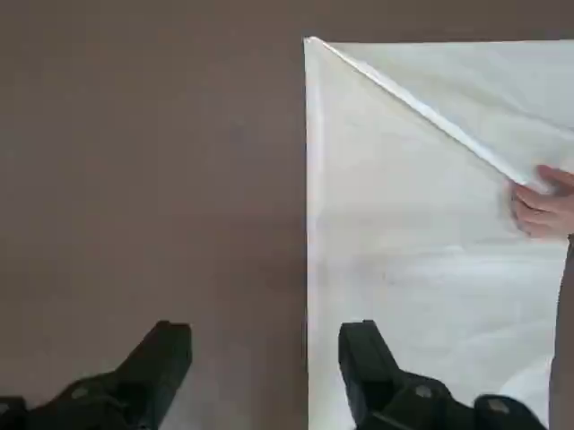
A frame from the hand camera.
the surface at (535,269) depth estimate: 606mm
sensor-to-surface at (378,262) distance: 606mm
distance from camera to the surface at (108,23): 555mm
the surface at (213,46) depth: 556mm
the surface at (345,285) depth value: 613mm
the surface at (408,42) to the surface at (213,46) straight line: 312mm
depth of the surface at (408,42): 550mm
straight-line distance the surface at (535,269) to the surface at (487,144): 240mm
